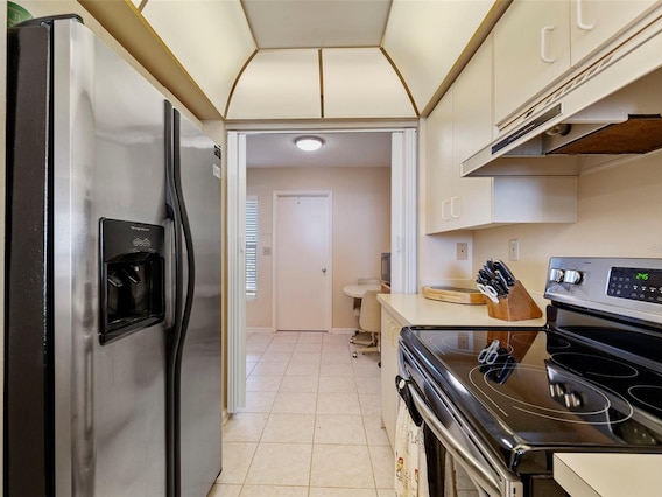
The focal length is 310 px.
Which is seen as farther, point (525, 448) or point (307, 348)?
point (307, 348)

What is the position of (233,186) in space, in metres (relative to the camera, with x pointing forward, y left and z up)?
(2.13, 0.67, 0.43)

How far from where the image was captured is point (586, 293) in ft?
3.35

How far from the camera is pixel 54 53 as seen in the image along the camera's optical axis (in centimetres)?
68

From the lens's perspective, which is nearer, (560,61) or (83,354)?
(83,354)

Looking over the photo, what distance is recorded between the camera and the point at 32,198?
0.68m

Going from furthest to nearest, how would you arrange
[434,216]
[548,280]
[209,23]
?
[434,216]
[209,23]
[548,280]

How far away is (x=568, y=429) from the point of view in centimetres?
53

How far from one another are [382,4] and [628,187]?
4.63 feet

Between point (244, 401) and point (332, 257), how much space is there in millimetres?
2585

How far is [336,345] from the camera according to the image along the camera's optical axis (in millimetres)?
3883

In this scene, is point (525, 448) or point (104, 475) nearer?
point (525, 448)

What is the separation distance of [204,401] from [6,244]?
955 millimetres

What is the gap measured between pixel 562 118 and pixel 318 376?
2.74 meters

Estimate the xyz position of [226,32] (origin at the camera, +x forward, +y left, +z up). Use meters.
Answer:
(1.63, 0.55, 1.13)

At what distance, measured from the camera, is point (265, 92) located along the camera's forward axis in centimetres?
203

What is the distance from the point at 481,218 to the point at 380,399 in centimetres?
170

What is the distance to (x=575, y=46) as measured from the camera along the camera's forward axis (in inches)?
34.4

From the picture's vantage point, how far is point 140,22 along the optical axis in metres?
1.16

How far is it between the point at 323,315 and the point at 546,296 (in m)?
3.53

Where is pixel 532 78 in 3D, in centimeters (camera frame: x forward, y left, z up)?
(106, -66, 56)

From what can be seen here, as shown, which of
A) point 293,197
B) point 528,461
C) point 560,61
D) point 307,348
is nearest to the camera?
point 528,461

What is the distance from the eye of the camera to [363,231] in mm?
4495
